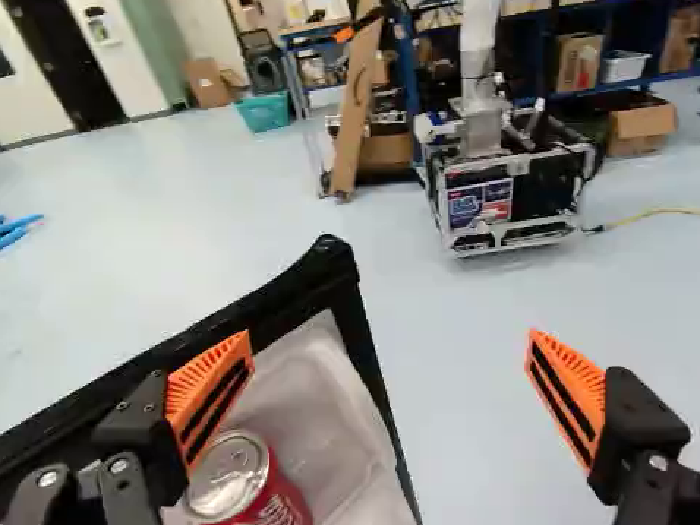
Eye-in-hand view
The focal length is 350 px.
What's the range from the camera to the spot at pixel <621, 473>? approx. 0.10 metres
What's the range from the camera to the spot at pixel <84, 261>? approx. 2.21 metres
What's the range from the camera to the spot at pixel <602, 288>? approx. 1.21 metres
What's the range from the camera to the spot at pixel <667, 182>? approx. 1.64 metres
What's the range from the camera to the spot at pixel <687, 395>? approx. 0.86 metres
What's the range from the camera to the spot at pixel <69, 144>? approx. 5.30 metres
